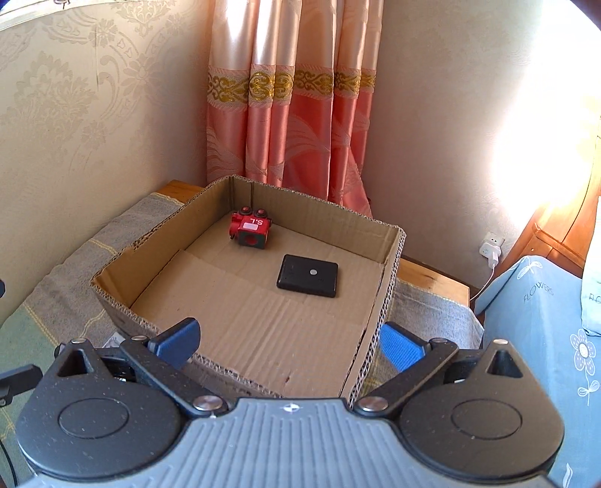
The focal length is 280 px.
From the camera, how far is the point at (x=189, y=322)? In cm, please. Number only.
12
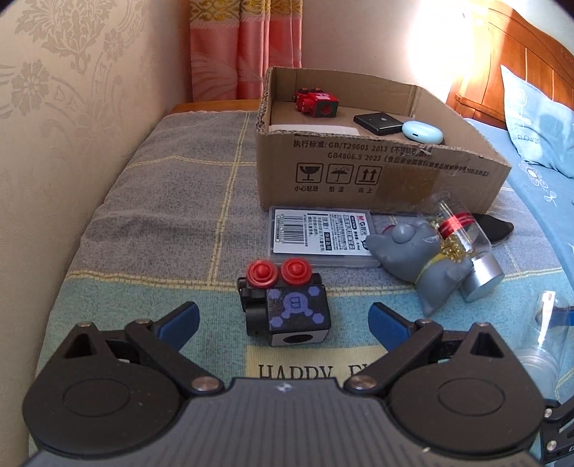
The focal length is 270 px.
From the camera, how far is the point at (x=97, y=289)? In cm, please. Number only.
17
